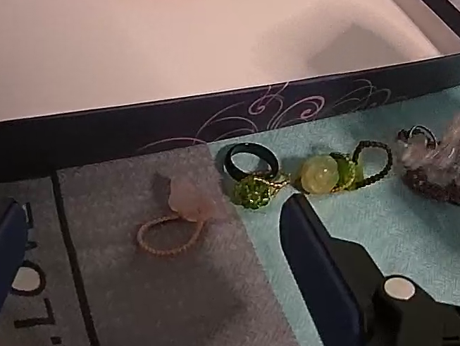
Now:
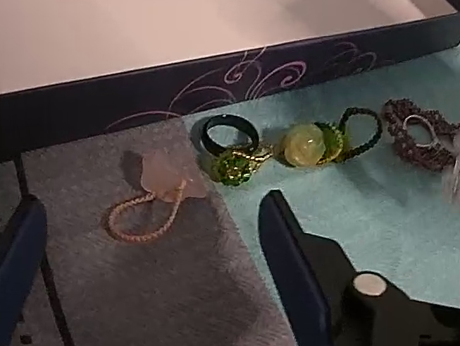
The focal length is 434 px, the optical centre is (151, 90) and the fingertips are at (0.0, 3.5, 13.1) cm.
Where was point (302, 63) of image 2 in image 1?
[321, 98]
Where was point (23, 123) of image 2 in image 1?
[60, 144]
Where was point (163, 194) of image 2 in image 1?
[188, 214]
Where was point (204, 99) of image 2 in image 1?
[229, 128]
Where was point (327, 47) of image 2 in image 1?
[345, 83]
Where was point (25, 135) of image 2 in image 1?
[62, 154]
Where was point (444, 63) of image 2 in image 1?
[456, 99]
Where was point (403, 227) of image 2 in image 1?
[408, 253]
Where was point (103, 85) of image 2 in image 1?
[136, 112]
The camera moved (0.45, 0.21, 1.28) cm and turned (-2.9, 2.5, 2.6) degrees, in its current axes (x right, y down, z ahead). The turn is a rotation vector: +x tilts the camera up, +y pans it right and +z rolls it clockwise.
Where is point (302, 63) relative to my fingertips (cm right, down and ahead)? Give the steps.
Same point in image 1: (321, 98)
Lens distortion: too large to triangulate
Depth by eye ~ 16.7 cm
Right of the camera ~ 6.1 cm
Down from the camera ~ -1.1 cm
Offset = (right, down, depth) - fingertips = (6.1, -1.1, 16.7) - (0.0, 3.5, 13.1) = (6.1, -4.6, 3.6) cm
Is that point where the fingertips would close? no
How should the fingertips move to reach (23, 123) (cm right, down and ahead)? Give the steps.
Same point in image 1: (60, 144)
Lens distortion: too large to triangulate
Depth by eye ~ 13.6 cm
Right of the camera ~ -4.2 cm
Down from the camera ~ 1.1 cm
Offset = (right, down, depth) - fingertips = (-4.2, 1.1, 13.6) - (0.0, 3.5, 13.1) = (-4.2, -2.4, 0.5) cm
Is that point where the fingertips would close? no
